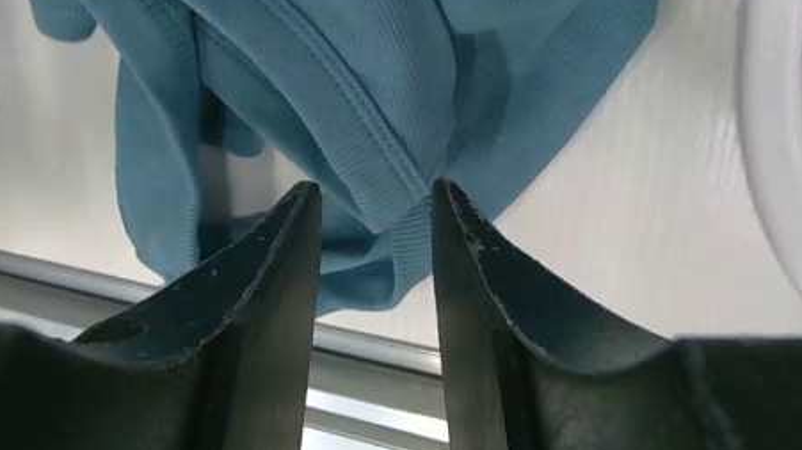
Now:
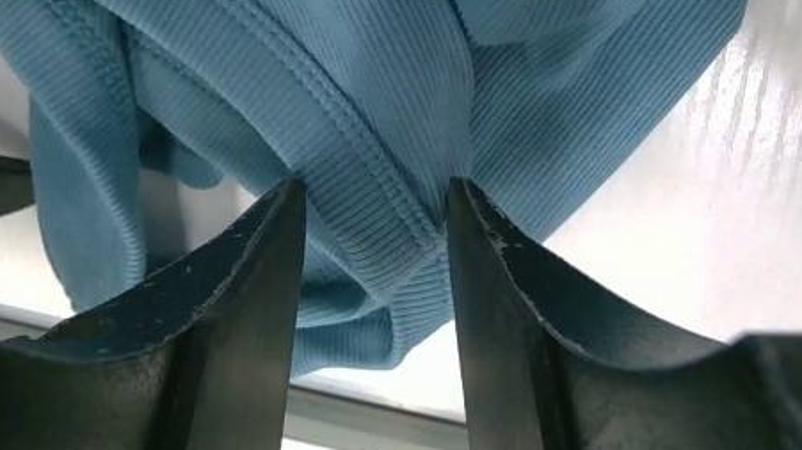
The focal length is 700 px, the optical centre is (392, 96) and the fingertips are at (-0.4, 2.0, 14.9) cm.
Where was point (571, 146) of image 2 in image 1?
[533, 117]
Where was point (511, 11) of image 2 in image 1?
[481, 8]
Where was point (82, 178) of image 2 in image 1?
[158, 137]
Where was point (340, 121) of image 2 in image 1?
[353, 99]
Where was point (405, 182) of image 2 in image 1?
[403, 149]
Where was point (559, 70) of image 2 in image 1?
[520, 55]
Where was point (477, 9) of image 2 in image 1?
[456, 6]
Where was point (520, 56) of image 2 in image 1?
[490, 42]
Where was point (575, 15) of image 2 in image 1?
[529, 12]
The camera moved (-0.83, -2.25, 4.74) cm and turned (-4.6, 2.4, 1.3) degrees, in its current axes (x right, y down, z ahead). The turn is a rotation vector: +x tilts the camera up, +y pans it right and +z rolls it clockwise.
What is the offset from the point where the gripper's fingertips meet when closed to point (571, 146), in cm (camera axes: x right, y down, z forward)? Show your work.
In image 1: (533, 117)
Lens distortion: small
Corrected for the turn = (533, 117) rotated by (4.6, -2.4, -1.3) degrees = (503, 58)
Parallax in y = 58 - 146 = -88 px
Pixels from centre = 58 - 96 = -38 px
Depth = (focal length · move down - pixels from centre · move ahead) / parallax = (700 · (-2.25) - (-38) · 4.74) / (-88) = (-1575 - (-180.12)) / (-88) = -1394.88 / (-88) = 15.9 cm
Right of the camera = (x - centre x) · depth / focal length = (571 - 392) · 15.9 / 700 = 4.1 cm
Down from the camera = (y - centre y) · depth / focal length = (146 - 96) · 15.9 / 700 = 1.1 cm
From the fingertips = (right, down, depth) - fingertips = (4.1, 1.1, 15.9) - (-0.4, 2.0, 14.9) = (4.5, -0.9, 1.0) cm
Between the fingers? maybe
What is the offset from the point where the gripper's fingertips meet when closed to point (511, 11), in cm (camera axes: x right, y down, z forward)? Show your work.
In image 1: (481, 8)
Lens distortion: small
Corrected for the turn = (481, 8) rotated by (4.6, -2.4, -1.3) degrees = (450, -51)
Parallax in y = -51 - 11 = -62 px
Pixels from centre = -51 - 96 = -147 px
Depth = (focal length · move down - pixels from centre · move ahead) / parallax = (700 · (-2.25) - (-147) · 4.74) / (-62) = (-1575 - (-696.78)) / (-62) = -878.22 / (-62) = 14.2 cm
Right of the camera = (x - centre x) · depth / focal length = (511 - 392) · 14.2 / 700 = 2.4 cm
Down from the camera = (y - centre y) · depth / focal length = (11 - 96) · 14.2 / 700 = -1.7 cm
From the fingertips = (right, down, depth) - fingertips = (2.4, -1.7, 14.2) - (-0.4, 2.0, 14.9) = (2.8, -3.7, -0.7) cm
Between the fingers? no
